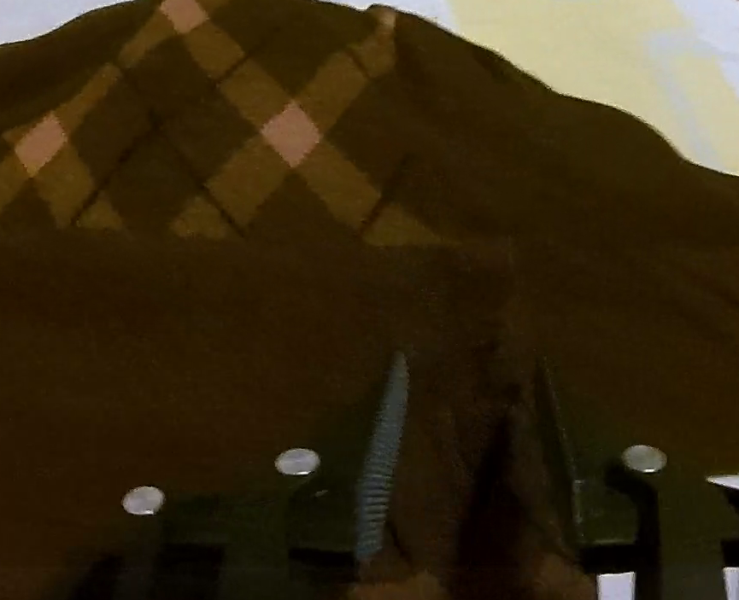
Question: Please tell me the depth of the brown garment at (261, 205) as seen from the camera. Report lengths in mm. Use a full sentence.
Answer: The camera sees the brown garment at (261, 205) at a depth of 149 mm.

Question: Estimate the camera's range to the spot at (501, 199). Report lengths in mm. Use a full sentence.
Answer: The distance from the camera to the spot at (501, 199) is 161 mm.

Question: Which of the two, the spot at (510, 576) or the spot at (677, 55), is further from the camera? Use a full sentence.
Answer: Of the two, the spot at (510, 576) and the spot at (677, 55), the farther is the spot at (677, 55).

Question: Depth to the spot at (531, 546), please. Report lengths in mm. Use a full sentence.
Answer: The camera depth at the spot at (531, 546) is 125 mm.

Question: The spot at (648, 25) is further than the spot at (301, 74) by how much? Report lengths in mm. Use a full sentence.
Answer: The distance from the camera to the spot at (648, 25) exceeds that to the spot at (301, 74) by 69 mm.

